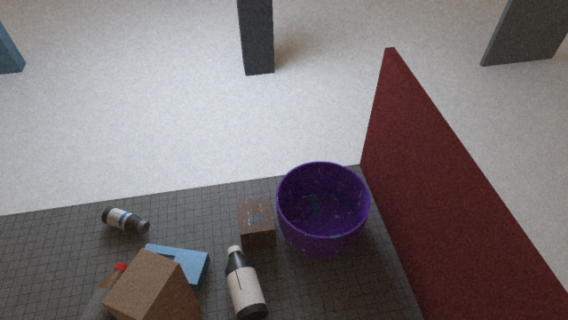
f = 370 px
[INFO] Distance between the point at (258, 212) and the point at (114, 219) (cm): 34.7
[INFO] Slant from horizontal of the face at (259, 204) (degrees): 0
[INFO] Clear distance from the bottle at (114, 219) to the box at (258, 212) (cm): 21.3
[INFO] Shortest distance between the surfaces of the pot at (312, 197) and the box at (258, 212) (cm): 1.0
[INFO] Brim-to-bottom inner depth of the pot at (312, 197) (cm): 11.0
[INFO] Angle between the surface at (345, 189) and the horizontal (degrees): 83
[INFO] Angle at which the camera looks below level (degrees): 48
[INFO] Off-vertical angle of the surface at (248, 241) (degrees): 0
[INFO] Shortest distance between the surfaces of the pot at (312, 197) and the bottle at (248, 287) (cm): 9.3
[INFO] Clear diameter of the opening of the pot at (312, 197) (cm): 19.9
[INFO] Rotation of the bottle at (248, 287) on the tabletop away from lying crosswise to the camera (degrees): 71
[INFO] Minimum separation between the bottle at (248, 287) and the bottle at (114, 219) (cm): 21.2
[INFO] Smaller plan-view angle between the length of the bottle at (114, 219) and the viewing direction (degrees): 69
